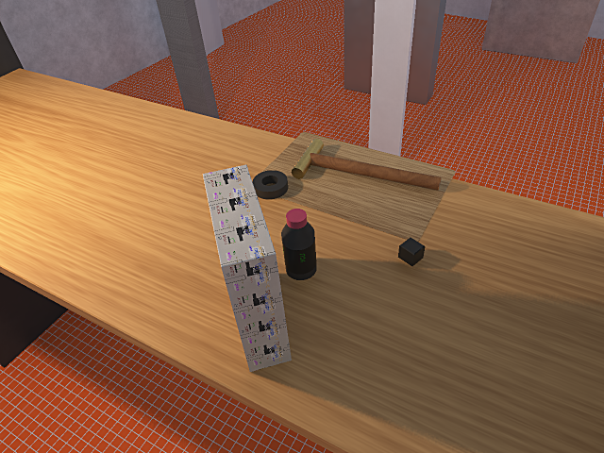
Q: I wonder if the hammer located at (x=360, y=168) is further away from the camera than the block located at (x=411, y=251).
A: yes
Q: Tell me the distance from the viewpoint to the bottle located at (x=299, y=245).
A: The camera is 67.5 cm from the bottle located at (x=299, y=245).
Q: Check which of the surface at (x=494, y=134) and the surface at (x=276, y=304) is farther from the camera.
A: The surface at (x=494, y=134) is the more distant one.
